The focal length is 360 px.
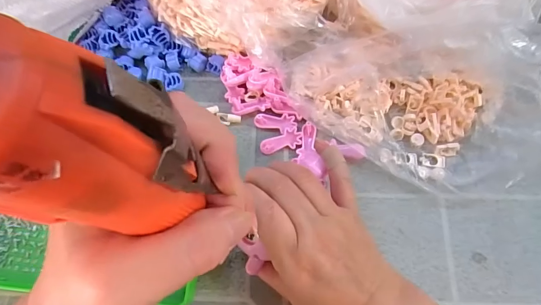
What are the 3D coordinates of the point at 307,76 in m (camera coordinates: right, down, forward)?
(0.036, -0.074, 0.346)

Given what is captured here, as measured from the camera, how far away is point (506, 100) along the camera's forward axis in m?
0.324

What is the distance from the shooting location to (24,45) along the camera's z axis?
0.205 feet

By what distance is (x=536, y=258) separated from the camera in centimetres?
30.1

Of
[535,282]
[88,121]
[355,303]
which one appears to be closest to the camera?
[88,121]

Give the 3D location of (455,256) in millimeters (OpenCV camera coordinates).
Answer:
(157, 88, 303)

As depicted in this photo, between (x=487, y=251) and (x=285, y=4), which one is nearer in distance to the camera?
(x=487, y=251)

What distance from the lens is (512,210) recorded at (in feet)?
1.030

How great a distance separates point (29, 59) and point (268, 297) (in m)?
0.276

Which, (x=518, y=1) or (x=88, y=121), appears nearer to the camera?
(x=88, y=121)

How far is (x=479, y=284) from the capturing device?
295mm

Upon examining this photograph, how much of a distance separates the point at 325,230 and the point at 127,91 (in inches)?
7.74

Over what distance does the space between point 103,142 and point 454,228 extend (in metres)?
0.313

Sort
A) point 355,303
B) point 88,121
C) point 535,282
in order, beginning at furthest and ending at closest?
point 535,282, point 355,303, point 88,121

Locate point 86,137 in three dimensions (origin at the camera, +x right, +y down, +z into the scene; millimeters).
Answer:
(-36, -3, 70)

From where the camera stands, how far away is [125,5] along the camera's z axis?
15.15 inches

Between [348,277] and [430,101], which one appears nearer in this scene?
[348,277]

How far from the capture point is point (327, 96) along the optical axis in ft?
1.100

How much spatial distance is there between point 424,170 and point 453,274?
0.296ft

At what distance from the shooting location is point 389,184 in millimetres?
327

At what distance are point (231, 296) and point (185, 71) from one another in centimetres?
22.4

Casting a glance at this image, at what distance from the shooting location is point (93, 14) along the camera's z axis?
363mm

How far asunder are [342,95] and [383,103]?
39 mm
